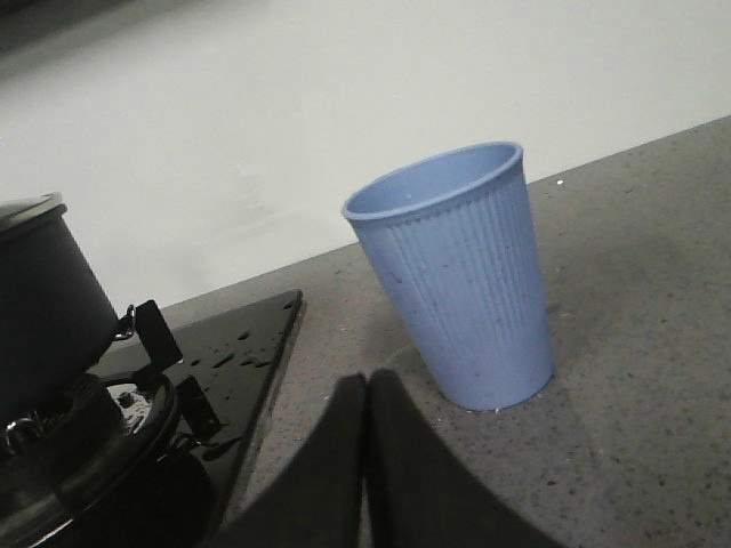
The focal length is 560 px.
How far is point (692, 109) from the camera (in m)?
0.526
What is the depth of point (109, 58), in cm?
51.2
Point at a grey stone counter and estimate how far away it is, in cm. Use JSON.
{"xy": [640, 344], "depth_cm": 26.1}
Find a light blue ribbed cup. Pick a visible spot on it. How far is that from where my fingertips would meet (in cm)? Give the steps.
Where the fingertips would meet: pixel (373, 413), depth ≈ 11.7 cm
Light blue ribbed cup: pixel (457, 287), depth ≈ 22.4 cm
Ahead = object depth - fingertip depth = 22.4 - 11.7 = 10.7 cm
Right of the fingertips ≈ 3.4 cm
Down from the fingertips ≈ -2.2 cm
Distance = sqrt(ahead^2 + right^2 + down^2) = sqrt(10.7^2 + 3.4^2 + (-2.2)^2) = 11.4 cm
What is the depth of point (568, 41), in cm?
50.5
